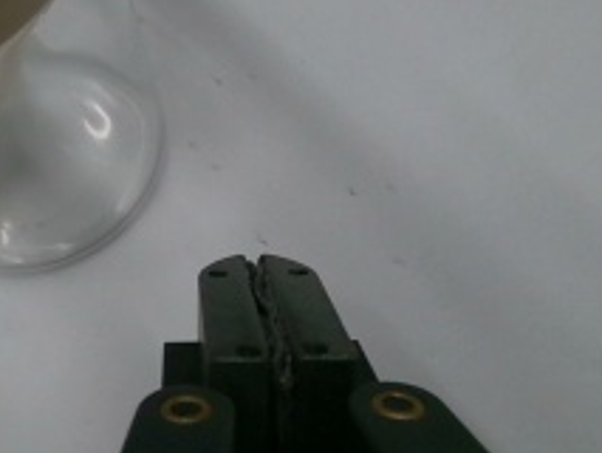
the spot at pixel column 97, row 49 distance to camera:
0.188 m
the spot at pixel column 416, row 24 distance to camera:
0.195 m
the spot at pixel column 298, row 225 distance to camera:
0.167 m
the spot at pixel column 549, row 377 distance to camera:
0.153 m
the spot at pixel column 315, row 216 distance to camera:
0.168 m
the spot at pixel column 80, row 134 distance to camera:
0.176 m
